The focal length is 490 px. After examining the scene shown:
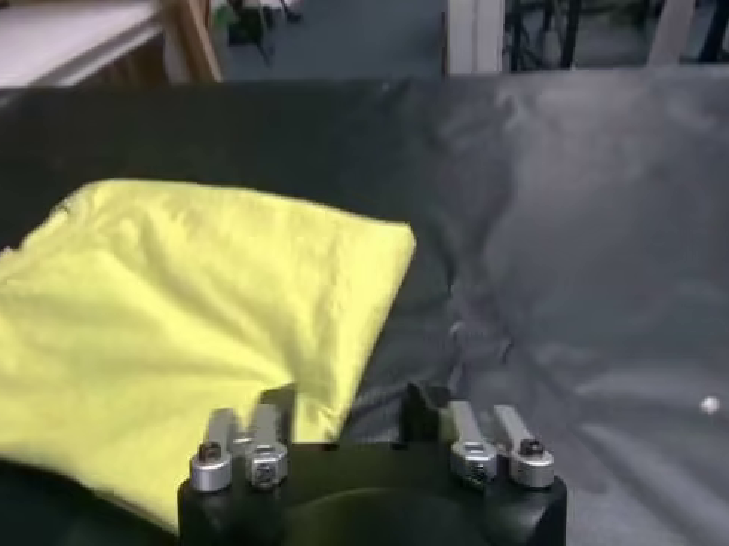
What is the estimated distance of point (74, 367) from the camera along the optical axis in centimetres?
23.7

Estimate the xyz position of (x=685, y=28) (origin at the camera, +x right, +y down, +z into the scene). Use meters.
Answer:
(0.764, -0.583, 1.227)

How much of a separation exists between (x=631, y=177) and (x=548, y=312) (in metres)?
0.151

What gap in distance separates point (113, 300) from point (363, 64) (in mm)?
2903

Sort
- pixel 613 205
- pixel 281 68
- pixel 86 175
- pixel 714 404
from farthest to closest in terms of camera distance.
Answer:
1. pixel 281 68
2. pixel 86 175
3. pixel 613 205
4. pixel 714 404

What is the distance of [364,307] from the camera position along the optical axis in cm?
25.3

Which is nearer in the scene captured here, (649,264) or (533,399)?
(533,399)

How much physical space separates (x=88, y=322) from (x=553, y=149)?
35.2 centimetres

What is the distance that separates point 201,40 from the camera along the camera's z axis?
3.581 feet

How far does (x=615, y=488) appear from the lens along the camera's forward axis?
0.197 meters

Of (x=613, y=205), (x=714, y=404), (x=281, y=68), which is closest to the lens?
(x=714, y=404)

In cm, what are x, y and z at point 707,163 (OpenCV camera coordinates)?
(23.9, -7.6, 35.7)

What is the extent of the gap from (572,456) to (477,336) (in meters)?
0.074

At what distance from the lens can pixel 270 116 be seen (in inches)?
19.95

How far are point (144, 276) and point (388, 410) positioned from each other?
161 mm

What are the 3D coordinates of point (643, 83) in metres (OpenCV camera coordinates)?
(0.252, -0.171, 0.461)

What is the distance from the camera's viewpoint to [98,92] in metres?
0.631

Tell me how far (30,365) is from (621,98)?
19.28 inches

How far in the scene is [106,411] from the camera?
0.743ft

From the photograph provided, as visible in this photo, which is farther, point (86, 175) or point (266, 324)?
point (86, 175)

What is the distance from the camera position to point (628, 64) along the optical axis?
2.451 meters

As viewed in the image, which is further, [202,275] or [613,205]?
[613,205]

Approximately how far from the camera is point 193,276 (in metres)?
0.272
